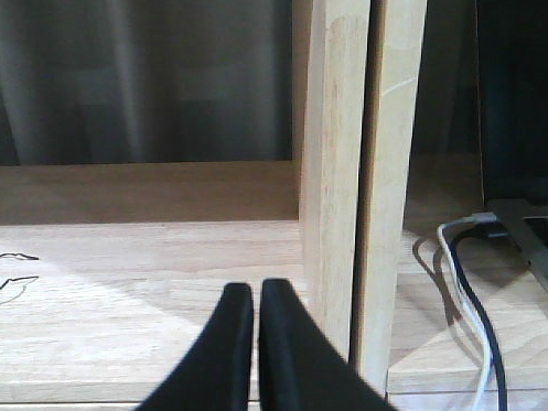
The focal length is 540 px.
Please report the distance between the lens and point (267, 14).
Roughly 58.2 centimeters.
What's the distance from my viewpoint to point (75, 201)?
That's 50.7 centimeters.
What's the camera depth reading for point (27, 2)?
Around 56.2 centimeters.
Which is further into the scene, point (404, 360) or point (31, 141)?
Point (31, 141) is deeper.
